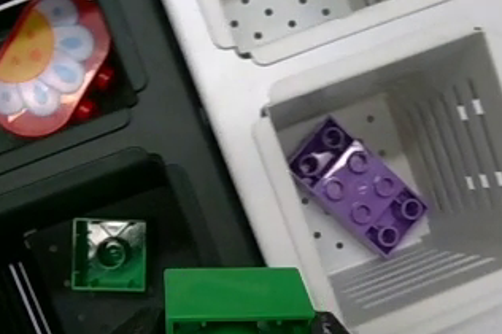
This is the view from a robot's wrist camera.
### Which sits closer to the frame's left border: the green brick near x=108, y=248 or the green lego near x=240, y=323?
The green brick

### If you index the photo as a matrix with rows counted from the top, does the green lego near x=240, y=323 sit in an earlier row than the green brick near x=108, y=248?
No

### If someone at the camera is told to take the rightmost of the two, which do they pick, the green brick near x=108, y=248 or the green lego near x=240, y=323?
The green lego

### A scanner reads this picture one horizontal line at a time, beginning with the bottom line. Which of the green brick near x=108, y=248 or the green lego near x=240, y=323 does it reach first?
The green lego

